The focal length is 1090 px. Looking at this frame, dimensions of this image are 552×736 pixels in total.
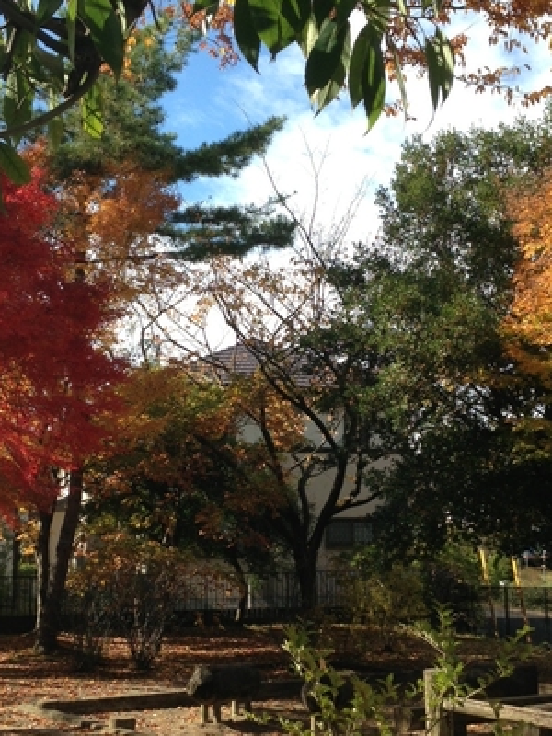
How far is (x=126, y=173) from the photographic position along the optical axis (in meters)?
18.7

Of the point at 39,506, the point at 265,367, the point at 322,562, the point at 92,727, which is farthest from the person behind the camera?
the point at 322,562

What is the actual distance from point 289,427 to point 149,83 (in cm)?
787

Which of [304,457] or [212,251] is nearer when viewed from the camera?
[212,251]

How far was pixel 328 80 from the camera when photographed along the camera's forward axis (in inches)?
92.0

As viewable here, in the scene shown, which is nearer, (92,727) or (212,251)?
(92,727)

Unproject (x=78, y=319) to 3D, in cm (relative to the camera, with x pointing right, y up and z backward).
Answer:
(-239, 59, -1313)

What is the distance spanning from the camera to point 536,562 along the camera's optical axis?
23.0 meters

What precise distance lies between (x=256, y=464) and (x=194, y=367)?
99.8 inches

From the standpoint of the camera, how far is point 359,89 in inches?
100

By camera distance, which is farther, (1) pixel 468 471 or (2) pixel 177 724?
(1) pixel 468 471

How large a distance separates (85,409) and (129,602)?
179 inches

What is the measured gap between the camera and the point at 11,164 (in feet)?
12.6

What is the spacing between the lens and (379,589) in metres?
17.0

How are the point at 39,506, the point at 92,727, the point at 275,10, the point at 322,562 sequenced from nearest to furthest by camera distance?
the point at 275,10
the point at 92,727
the point at 39,506
the point at 322,562

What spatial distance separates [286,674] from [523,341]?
6.68 m

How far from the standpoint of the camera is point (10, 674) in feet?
57.6

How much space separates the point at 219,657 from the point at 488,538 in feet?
18.3

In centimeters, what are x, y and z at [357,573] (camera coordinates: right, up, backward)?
(153, -384, -2048)

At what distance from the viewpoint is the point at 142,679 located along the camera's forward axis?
16.8 meters

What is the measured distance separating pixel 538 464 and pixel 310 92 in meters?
18.2

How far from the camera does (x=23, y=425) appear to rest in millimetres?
13941

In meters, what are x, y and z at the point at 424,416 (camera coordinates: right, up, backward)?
(2.79, -0.92, -20.66)
